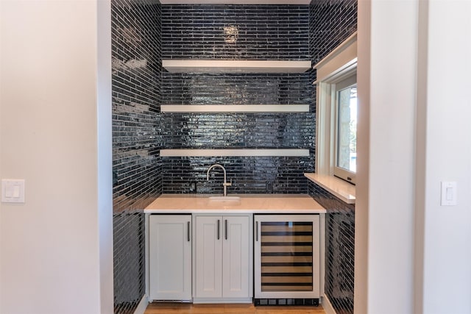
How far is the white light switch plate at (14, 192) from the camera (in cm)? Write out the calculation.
Opposite edges: (12, 178), (12, 203)
Real size: about 11.3 cm
Size in pixels = 203 - 178 = 25 px
Focal length: about 320 px
Distance = focal length * real size / size in pixels = 320 * 11.3 / 25 = 144.6 cm
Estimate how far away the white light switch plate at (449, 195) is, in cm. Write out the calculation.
Opposite edges: (449, 181), (448, 205)
Real size: about 11.1 cm
Size in pixels = sqrt((449 - 448)^2 + (205 - 181)^2) = 24 px
Distance = focal length * real size / size in pixels = 320 * 11.1 / 24 = 148.0 cm
